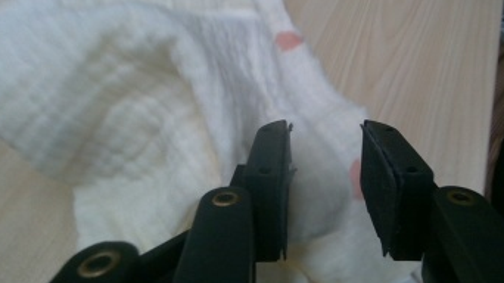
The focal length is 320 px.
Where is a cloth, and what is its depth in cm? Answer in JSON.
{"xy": [130, 61], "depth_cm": 10.2}
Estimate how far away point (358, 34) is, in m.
0.20
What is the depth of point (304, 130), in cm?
13.8
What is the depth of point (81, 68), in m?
0.10
